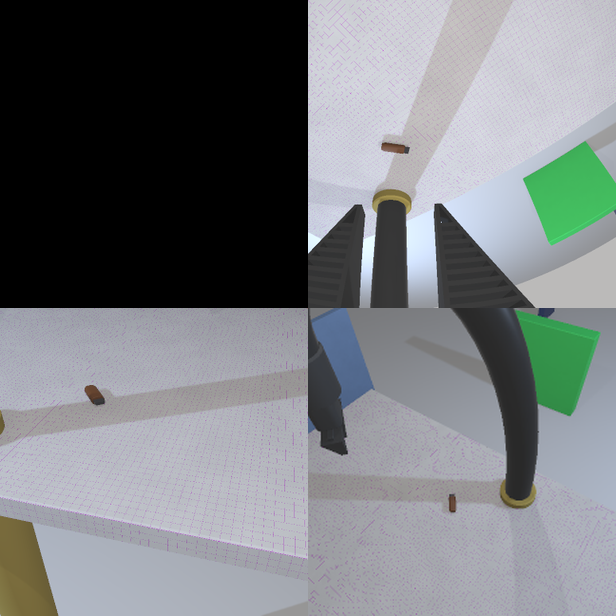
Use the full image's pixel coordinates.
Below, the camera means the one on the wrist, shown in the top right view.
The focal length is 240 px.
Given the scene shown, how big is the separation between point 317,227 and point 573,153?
5.416 feet

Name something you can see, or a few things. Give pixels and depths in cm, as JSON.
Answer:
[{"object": "plug", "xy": [395, 148], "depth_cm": 40.8}]

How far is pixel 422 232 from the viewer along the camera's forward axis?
2.058 metres

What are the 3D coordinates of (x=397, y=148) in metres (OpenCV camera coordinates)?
(-0.114, -0.010, 0.410)

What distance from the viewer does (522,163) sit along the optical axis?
5.439 feet

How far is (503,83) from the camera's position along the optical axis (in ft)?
1.226

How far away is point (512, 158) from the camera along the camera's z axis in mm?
496

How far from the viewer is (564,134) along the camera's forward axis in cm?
48.2

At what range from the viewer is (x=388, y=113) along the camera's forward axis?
37.0cm

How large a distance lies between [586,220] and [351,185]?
4.526ft

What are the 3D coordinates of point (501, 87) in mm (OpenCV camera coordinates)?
(68, -107, 379)

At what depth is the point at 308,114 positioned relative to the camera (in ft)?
1.101

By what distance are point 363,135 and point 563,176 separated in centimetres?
150.9

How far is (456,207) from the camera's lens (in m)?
1.869

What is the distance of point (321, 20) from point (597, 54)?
0.460 meters
